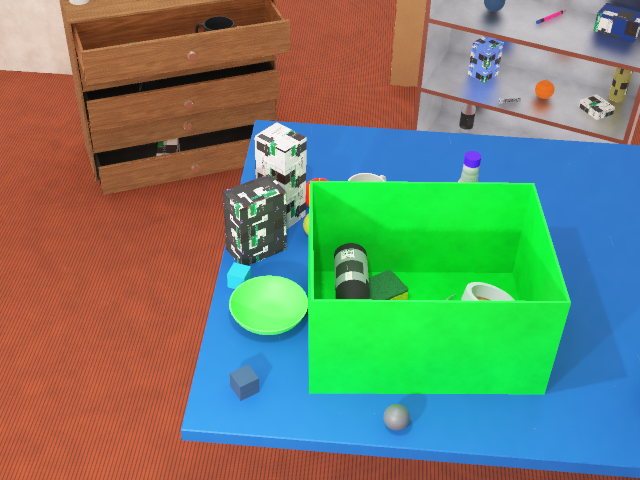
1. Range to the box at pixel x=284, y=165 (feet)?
5.7ft
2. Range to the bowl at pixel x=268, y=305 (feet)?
5.6ft
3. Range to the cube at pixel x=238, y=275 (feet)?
5.6ft
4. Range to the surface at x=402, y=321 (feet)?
4.7ft
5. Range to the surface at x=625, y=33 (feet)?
9.2ft
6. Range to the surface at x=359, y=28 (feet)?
12.8ft
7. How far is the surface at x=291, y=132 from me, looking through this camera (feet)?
5.8ft
